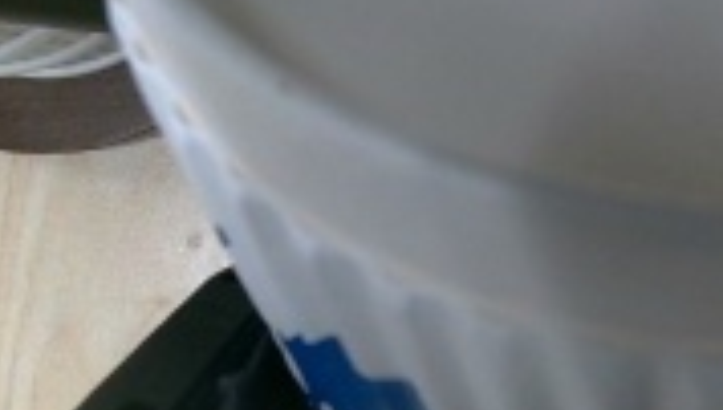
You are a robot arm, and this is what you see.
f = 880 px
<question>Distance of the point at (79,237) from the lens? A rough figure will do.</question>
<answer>20 centimeters</answer>
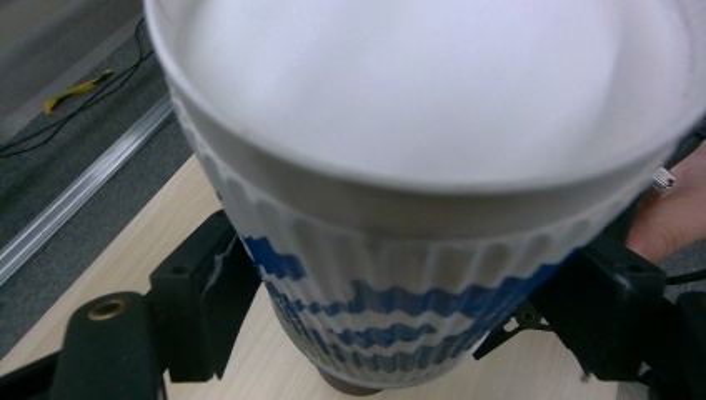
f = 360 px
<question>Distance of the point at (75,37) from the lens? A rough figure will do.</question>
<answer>139 centimeters</answer>
